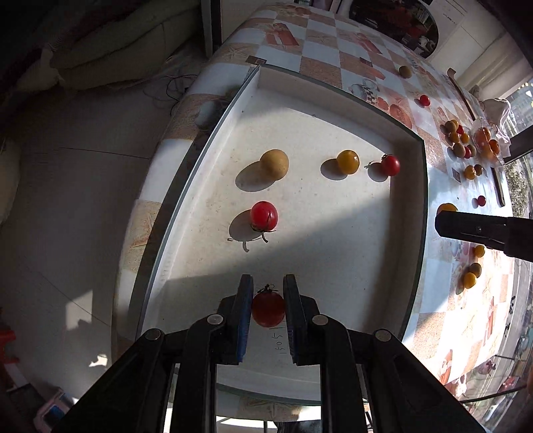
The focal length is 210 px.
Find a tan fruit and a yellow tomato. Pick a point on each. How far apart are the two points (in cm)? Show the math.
Tan fruit: at (274, 163), depth ≈ 15.6 cm
Yellow tomato: at (348, 162), depth ≈ 17.2 cm
Offset across the image ≈ 6.9 cm
Depth offset = 17.2 − 15.6 = 1.6 cm
Distance = √(offset across the image² + depth offset²) = √(6.9² + 1.6²) = 7.1 cm
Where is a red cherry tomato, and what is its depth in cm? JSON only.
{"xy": [268, 310], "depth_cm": 11.6}
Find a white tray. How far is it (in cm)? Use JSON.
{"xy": [333, 89], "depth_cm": 17.5}
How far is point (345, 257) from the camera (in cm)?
17.3
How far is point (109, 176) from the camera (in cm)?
71.8
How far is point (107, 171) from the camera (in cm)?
72.1
